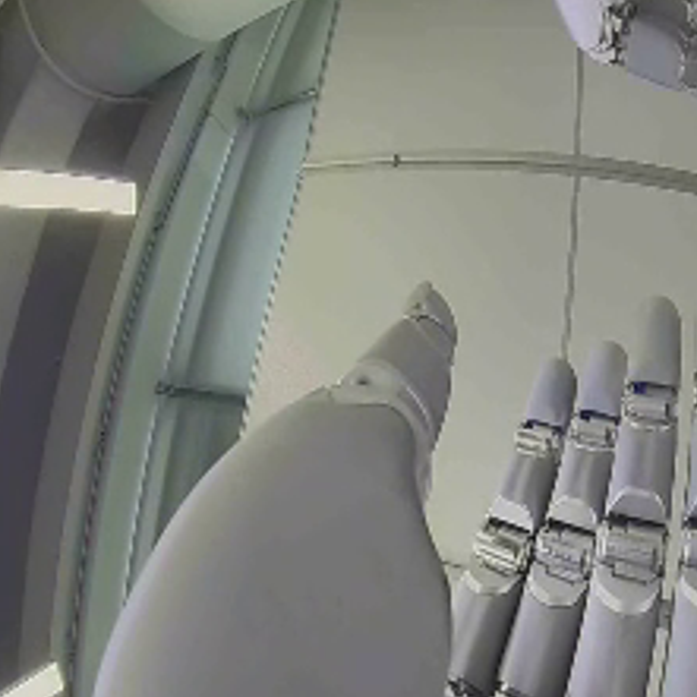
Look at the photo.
From where this photo was taken, how far away is the surface at <111, 294>? Use a full sentence.

In camera coordinates, the surface at <111, 294> has a depth of 146.4 centimeters.

Checking: how far is the surface at <291, 137> from my camera right now? Use a full sentence.

Along the camera's viewing axis, the surface at <291, 137> is 169.7 centimeters out.

what depth is the surface at <345, 279> at
Use a full sentence.

The distance between the lens and the surface at <345, 279> is 107.1 centimeters.

Distance from camera to the surface at <480, 118> minus distance to the surface at <648, 159>: what is it? Use a full sentence.

The surface at <480, 118> sits deeper in the scene than the surface at <648, 159>, by 19.4 centimeters.

